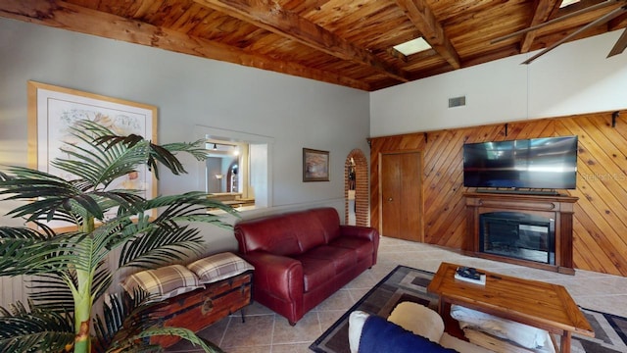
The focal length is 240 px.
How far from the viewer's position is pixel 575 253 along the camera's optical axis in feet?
11.5

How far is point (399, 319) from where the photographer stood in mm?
1466

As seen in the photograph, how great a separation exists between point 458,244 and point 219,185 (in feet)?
16.0

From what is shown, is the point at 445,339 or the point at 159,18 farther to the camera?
the point at 159,18

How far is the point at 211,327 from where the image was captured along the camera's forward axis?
2.25m

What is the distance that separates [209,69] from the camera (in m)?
2.76

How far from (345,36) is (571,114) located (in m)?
3.41

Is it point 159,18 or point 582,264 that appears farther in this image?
point 582,264

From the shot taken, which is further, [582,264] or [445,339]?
[582,264]

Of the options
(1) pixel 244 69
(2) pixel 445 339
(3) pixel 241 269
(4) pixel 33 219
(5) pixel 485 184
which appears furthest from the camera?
(5) pixel 485 184

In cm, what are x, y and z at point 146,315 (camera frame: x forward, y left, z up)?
(132, 92, -76)

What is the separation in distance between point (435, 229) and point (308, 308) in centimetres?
335

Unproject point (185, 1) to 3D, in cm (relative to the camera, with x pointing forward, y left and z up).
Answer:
(217, 116, 159)

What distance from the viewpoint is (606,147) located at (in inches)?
130

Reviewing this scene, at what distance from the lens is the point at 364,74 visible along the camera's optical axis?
4.52m

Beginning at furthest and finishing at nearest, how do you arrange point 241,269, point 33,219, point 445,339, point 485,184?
point 485,184 → point 241,269 → point 445,339 → point 33,219

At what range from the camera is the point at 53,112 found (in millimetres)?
1848

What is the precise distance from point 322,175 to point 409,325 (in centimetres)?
306

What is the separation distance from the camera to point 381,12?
2.66m

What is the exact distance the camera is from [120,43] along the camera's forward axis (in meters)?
2.17

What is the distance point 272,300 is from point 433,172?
3.82 metres

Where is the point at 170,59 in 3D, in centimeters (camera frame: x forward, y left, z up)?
(247, 147, 121)

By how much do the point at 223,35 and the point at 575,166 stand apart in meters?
5.04
